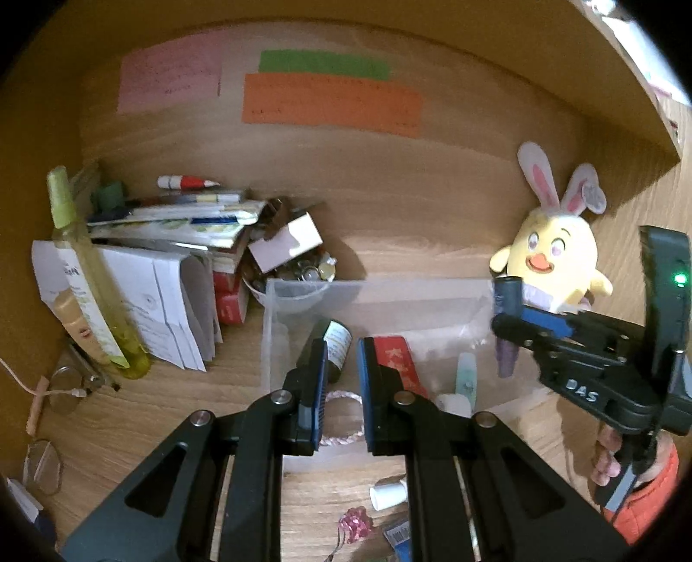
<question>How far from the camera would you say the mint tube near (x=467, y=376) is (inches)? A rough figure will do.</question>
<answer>10</answer>
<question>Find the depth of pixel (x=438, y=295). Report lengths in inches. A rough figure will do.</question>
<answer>11</answer>
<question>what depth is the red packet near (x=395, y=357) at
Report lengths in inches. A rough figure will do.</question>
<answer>11</answer>
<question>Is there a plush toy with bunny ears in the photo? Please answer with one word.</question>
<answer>Yes</answer>
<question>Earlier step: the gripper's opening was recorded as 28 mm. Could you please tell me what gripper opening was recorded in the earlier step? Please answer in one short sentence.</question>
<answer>The recorded gripper opening was 28 mm.</answer>
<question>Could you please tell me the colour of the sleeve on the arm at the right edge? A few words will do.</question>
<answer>Bright orange-red</answer>
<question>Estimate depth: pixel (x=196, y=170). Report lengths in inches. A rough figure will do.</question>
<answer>11</answer>
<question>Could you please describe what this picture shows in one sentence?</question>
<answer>A wooden surface holds a clear plastic bin of small items, with papers, books and a spray bottle to the left, a yellow plush toy with bunny ears behind, and a hand holding a black gripper at the right.</answer>
